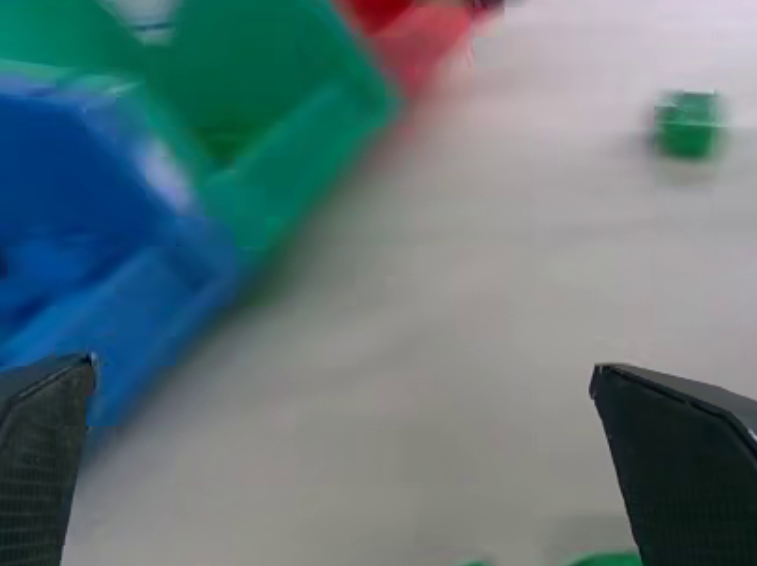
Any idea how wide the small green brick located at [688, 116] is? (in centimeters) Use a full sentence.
From the image, the width of the small green brick located at [688, 116] is estimated at 2.4 centimeters.
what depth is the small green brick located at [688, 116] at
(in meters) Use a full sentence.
The z-distance from the camera to the small green brick located at [688, 116] is 0.295 meters.
